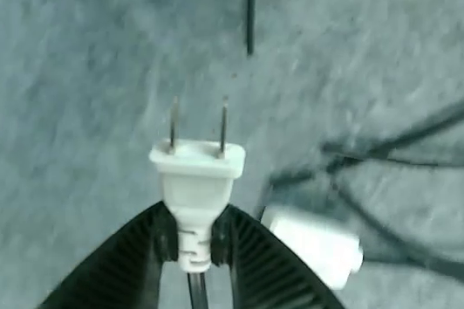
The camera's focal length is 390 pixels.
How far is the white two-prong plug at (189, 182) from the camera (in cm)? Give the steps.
True span ≈ 2.2 cm
Edge pixels: (159, 172), (230, 196)
Apparent span = √((230 − 159)² + (196 − 172)²) = 75 px
Depth = focal length × true span ÷ apparent span = 390 × 2.2 ÷ 75 = 11.4 cm
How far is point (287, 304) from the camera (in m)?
0.085
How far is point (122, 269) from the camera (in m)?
0.095
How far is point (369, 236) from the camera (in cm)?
21.8
